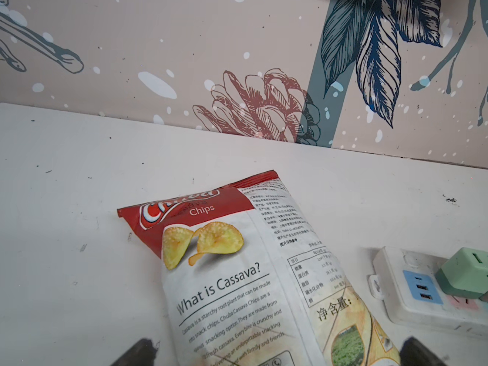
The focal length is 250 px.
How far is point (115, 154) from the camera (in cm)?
35.8
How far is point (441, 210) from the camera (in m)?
0.45
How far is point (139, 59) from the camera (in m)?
0.42
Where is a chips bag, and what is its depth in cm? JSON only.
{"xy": [288, 355], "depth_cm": 18.0}
